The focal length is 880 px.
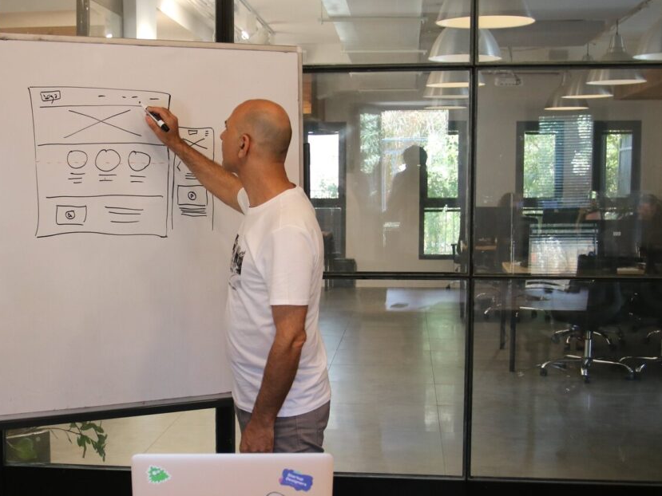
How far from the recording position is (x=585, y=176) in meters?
3.55

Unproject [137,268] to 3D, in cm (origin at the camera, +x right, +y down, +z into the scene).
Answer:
(-62, 6, 277)

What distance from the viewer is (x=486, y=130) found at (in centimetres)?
357

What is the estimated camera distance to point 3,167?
259 cm

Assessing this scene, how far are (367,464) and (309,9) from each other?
1.87 metres

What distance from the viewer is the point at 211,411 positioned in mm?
3632

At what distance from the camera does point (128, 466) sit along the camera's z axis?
11.9 feet

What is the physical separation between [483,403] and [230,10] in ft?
6.17

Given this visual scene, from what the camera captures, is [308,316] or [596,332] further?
[596,332]

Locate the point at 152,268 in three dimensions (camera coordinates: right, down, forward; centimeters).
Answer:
(-57, 6, 279)

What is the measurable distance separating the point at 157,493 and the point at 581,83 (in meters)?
2.57

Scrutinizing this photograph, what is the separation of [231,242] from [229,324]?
1.60 ft

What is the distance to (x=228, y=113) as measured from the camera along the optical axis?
2.89m

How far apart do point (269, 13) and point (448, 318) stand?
1.41 m

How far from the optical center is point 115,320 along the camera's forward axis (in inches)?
108

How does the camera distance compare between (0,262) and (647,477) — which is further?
(647,477)

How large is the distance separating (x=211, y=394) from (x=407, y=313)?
1.02 meters

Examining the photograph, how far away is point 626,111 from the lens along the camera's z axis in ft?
11.6

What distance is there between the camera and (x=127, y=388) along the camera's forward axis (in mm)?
2772

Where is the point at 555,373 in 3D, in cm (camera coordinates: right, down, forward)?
(90, 51, 361)

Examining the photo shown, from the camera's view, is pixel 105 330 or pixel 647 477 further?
pixel 647 477
